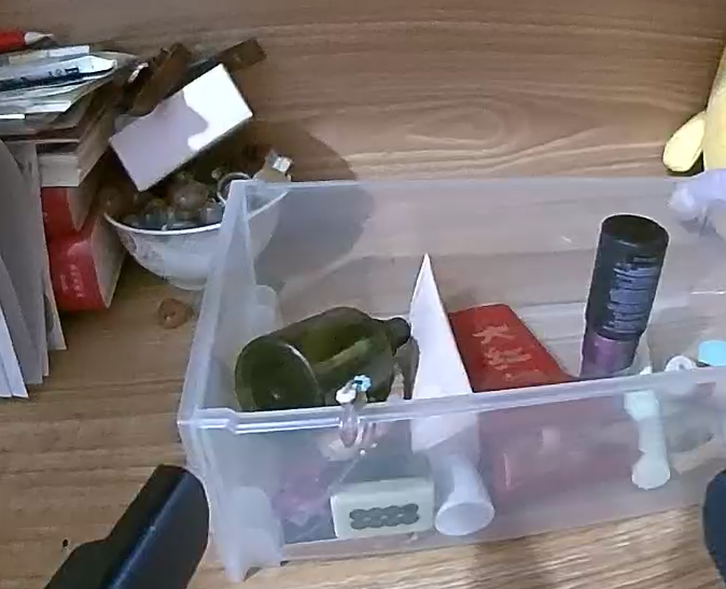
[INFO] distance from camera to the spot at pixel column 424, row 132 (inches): 16.9
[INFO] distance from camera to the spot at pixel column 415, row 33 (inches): 15.5
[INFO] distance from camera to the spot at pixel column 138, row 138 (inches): 12.9
